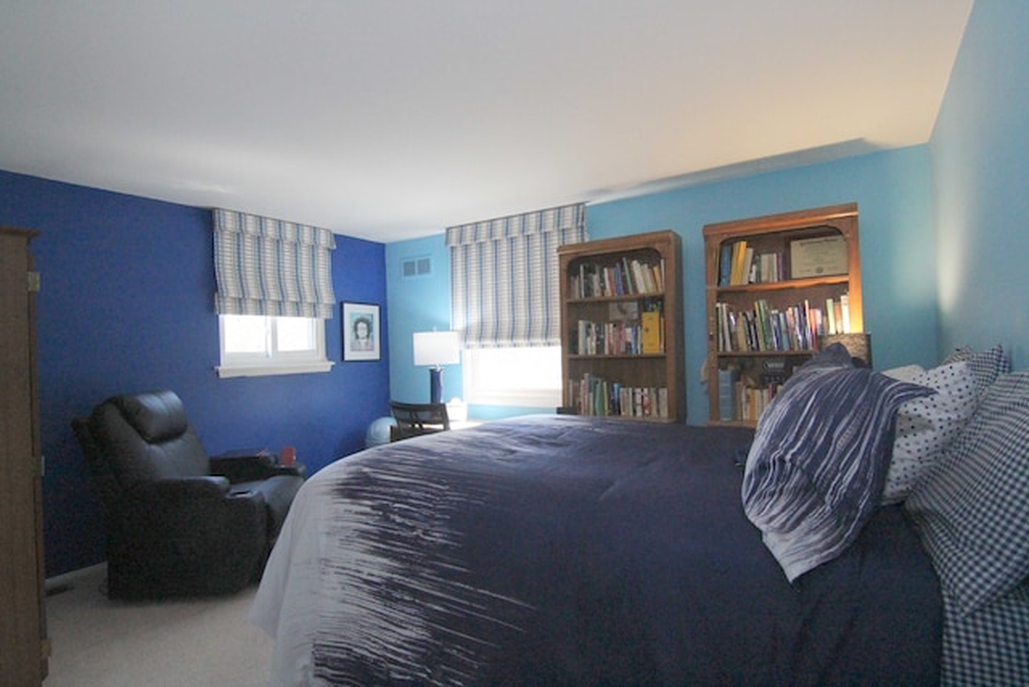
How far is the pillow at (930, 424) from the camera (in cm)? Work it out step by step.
Edges: (901, 368), (899, 503)
True size ≈ 26.7 cm
Size in pixels = sqrt((901 - 899)^2 + (503 - 368)^2) = 135 px
Focal length ≈ 490 px
Depth = focal length * true size / size in pixels = 490 * 26.7 / 135 = 96.9 cm
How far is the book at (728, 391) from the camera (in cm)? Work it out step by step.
Edges: (727, 368), (727, 422)
True size ≈ 33.1 cm
Size in pixels = 422 - 368 = 54 px
Depth = focal length * true size / size in pixels = 490 * 33.1 / 54 = 300.4 cm
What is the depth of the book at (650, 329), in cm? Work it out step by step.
Edges: (650, 310), (652, 354)
True size ≈ 30.2 cm
Size in pixels = sqrt((652 - 650)^2 + (354 - 310)^2) = 44 px
Depth = focal length * true size / size in pixels = 490 * 30.2 / 44 = 336.3 cm
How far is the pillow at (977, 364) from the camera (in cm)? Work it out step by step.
Edges: (942, 363), (1011, 363)
True size ≈ 18.7 cm
Size in pixels = 1011 - 942 = 69 px
Depth = focal length * true size / size in pixels = 490 * 18.7 / 69 = 132.8 cm
